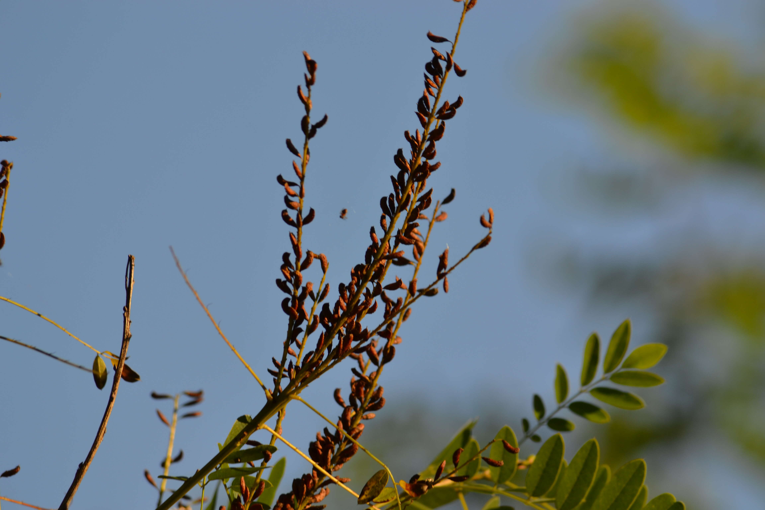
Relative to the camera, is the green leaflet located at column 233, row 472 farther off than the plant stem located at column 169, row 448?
no
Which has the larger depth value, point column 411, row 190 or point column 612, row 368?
Point column 612, row 368 lies farther out.
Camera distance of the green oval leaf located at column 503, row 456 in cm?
Its depth is about 37.0 cm.
